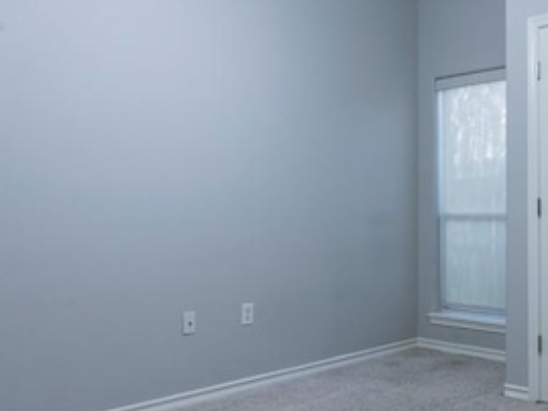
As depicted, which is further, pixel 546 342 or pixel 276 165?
pixel 276 165

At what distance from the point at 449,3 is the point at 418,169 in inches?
48.6

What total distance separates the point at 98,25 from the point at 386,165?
2.13 meters

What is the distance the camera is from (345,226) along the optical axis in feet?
14.0

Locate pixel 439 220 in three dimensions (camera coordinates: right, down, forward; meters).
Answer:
(1.24, 0.11, 4.69)

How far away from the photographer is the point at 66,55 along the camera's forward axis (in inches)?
124

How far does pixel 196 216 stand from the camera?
3569mm

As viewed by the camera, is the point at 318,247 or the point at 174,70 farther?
the point at 318,247

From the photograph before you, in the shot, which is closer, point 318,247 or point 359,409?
point 359,409

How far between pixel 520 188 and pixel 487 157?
112 cm

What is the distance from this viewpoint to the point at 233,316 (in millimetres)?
3698

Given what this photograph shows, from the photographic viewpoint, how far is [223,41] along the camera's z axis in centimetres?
369

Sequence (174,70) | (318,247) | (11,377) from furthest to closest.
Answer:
(318,247), (174,70), (11,377)

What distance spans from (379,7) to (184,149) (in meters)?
1.93

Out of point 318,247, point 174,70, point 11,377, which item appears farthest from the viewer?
point 318,247

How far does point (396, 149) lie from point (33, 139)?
2474 millimetres

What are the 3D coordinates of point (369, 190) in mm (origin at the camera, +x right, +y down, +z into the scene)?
(675, -105, 4442)

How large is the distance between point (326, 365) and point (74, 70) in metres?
2.25

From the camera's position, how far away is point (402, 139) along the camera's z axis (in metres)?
4.68

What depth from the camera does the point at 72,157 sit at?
3150 mm

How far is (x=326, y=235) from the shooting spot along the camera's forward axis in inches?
164

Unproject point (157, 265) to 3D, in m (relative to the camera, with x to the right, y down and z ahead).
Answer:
(-0.56, 0.31, 3.42)

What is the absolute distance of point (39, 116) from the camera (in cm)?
306
